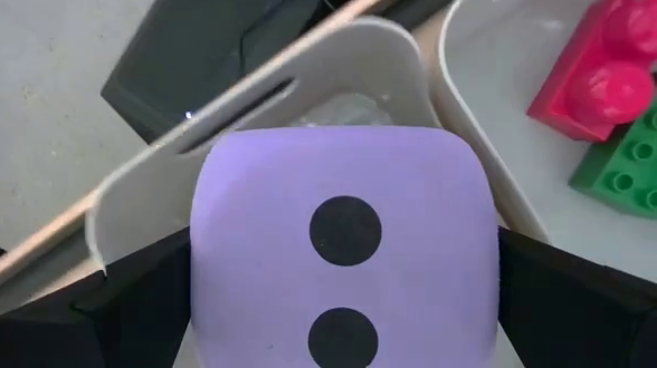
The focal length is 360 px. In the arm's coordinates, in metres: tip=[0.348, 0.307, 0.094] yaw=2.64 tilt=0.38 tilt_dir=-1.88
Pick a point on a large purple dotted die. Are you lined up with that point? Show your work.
Large purple dotted die: at (346, 244)
Spot straight below the gripper: (335, 234)
Gap right in the picture ≈ 0.003 m
Gap up in the picture ≈ 0.001 m
Picture right, in the arm's axes = (cos(yaw), sin(yaw)) = (cos(2.64), sin(2.64)) = (-0.877, 0.481)
Picture up, in the arm's axes = (-sin(yaw), cos(yaw)) = (-0.481, -0.877)
Move = gap right * picture right + gap up * picture up = 0.003 * (-0.877, 0.481) + 0.001 * (-0.481, -0.877) = (-0.003, 0.001) m
New position = tip + move = (0.348, 0.307) + (-0.003, 0.001) = (0.345, 0.308) m
Length of the move = sqrt((-0.003)^2 + 0.001^2) = 0.003 m
Lined up (within 0.02 m)? 0.003 < 0.02, so yes
